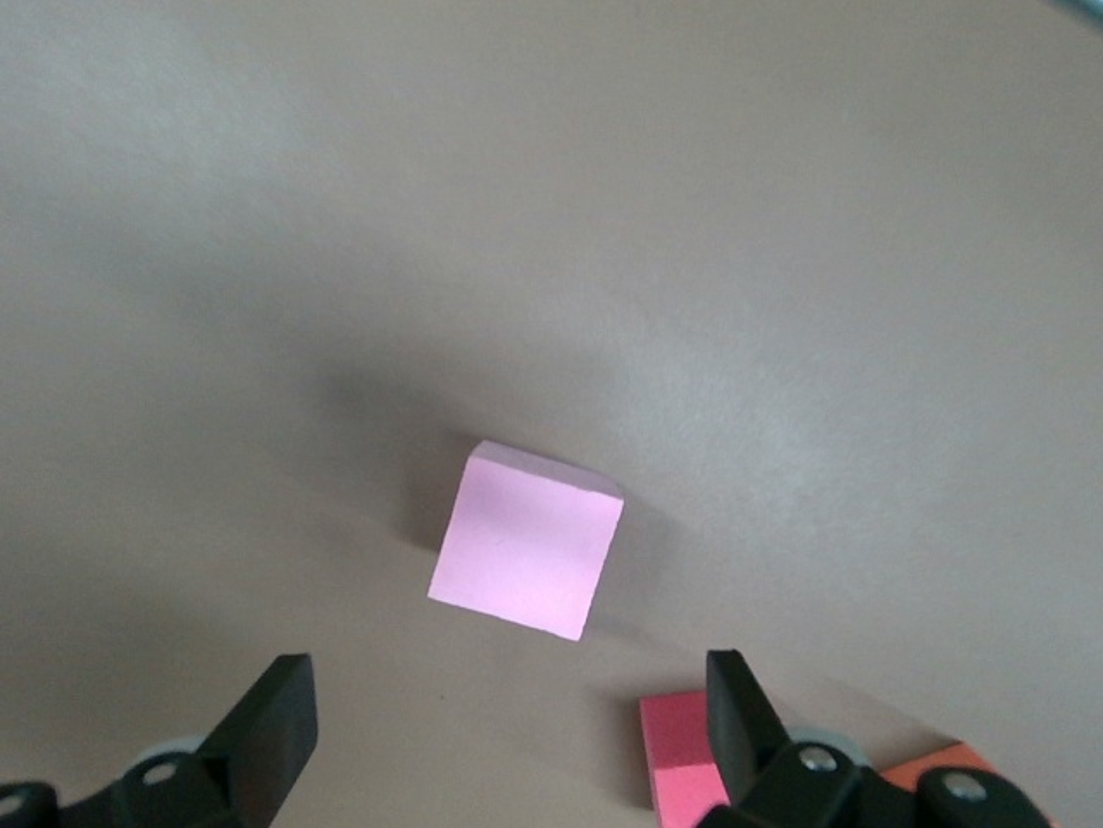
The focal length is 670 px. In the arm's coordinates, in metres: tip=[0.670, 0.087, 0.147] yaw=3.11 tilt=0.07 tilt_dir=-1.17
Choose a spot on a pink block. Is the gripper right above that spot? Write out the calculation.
Pink block: pixel (535, 518)
Going straight down, the gripper lands at: (532, 557)
Error right in the picture ~ 0.002 m
Error up in the picture ~ 0.015 m
Picture right, in the arm's axes = (cos(yaw), sin(yaw)) = (cos(3.11), sin(3.11)) = (-1.000, 0.032)
Picture up, in the arm's axes = (-sin(yaw), cos(yaw)) = (-0.032, -1.000)
Move = error right * picture right + error up * picture up = 0.002 * (-1.000, 0.032) + 0.015 * (-0.032, -1.000) = (-0.002, -0.015) m
Target = tip + move = (0.670, 0.087) + (-0.002, -0.015) = (0.668, 0.072) m
Distance to move = sqrt((-0.002)**2 + (-0.015)**2) = 0.015 m
Lined up (within 0.02 m)? 0.015 < 0.02, so yes
